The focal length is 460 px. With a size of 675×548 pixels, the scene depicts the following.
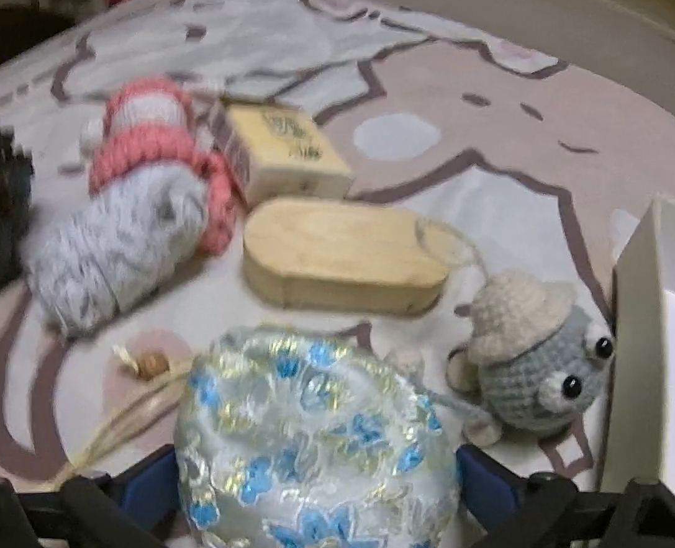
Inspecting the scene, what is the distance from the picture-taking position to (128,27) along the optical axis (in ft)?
1.316

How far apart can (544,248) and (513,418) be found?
11.5 cm

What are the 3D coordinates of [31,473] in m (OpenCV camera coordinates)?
(-0.109, 0.067, 0.126)

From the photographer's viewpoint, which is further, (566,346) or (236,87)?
(236,87)

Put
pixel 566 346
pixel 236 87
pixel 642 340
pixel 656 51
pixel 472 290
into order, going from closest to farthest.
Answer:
1. pixel 566 346
2. pixel 642 340
3. pixel 472 290
4. pixel 236 87
5. pixel 656 51

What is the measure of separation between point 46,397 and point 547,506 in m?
0.169

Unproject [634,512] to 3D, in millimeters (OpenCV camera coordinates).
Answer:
(56, 41, 63)

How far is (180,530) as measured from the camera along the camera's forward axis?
11.6 centimetres

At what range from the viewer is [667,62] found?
0.577 metres

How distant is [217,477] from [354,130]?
229 millimetres

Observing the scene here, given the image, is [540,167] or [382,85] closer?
[540,167]

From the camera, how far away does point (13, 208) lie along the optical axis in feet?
0.579

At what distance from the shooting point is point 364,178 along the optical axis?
24.9 centimetres

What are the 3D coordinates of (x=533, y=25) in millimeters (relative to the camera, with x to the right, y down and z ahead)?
(273, -360, 543)

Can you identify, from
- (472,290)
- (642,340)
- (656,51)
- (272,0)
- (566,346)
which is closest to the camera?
(566,346)

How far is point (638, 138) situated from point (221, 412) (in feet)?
1.272

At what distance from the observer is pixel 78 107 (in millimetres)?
291

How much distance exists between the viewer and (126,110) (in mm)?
223

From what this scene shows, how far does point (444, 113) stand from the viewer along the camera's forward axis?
307 millimetres

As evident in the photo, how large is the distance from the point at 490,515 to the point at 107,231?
0.158m

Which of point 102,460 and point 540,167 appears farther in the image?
point 540,167

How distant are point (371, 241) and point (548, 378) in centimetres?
9.3

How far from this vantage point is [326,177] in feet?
0.704
